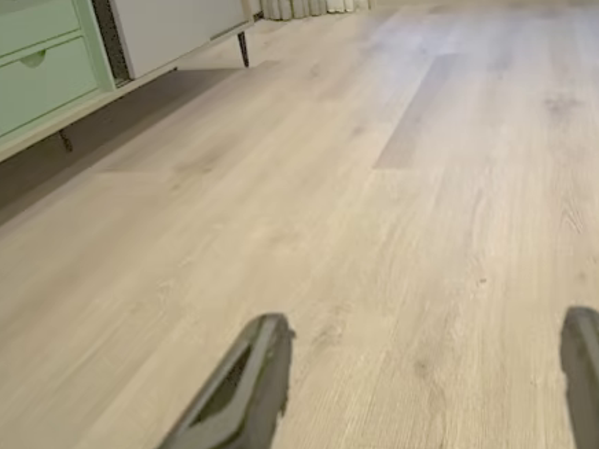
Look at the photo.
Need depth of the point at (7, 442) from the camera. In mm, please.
994 mm
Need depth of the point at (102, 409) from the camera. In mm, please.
1018 mm
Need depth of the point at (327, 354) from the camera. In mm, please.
1045 mm
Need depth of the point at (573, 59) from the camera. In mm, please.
2352 mm
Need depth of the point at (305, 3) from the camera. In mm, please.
3838 mm
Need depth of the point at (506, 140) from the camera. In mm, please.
1728 mm
